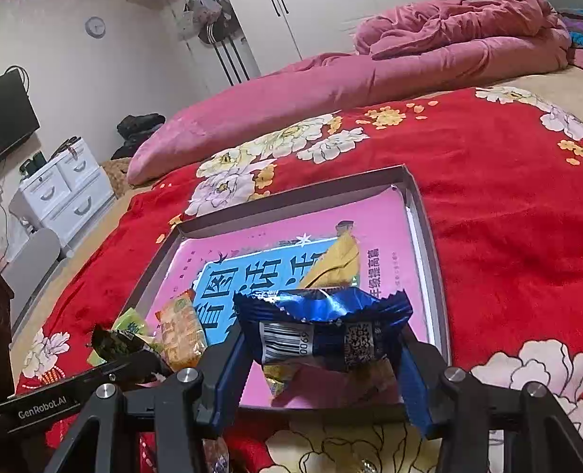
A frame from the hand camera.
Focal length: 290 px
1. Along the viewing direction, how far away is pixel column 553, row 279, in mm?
The camera is 144 mm from pixel column 553, row 279.
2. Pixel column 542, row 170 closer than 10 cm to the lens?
No
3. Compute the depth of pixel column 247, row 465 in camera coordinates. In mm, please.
That's 141 mm.
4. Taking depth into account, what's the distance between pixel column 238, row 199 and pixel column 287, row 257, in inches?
Best guess: 6.9 in.
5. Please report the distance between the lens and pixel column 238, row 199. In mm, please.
Its depth is about 417 mm.
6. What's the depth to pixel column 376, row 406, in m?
0.118 m.
